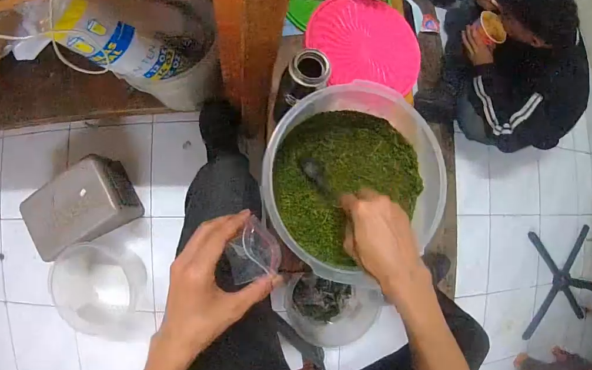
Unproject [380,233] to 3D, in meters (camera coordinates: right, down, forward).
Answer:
(0.093, 0.051, 0.386)

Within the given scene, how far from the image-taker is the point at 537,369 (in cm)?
127.7

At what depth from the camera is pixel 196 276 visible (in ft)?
1.043

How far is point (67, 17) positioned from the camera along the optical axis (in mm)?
430

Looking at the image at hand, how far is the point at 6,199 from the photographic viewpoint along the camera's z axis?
37.68 inches

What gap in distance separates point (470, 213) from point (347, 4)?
2.988 ft

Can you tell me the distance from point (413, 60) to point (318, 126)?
0.320 metres

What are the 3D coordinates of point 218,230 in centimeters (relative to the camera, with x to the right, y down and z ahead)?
(-7.7, 4.5, 35.1)

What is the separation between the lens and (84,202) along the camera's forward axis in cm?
81.1

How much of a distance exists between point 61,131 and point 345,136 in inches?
37.69

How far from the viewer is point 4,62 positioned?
2.702ft

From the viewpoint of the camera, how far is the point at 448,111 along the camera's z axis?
1.195 m

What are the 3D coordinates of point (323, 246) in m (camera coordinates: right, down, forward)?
(0.036, 0.080, 0.473)

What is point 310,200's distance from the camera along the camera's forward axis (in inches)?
20.02

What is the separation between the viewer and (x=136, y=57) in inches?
24.06
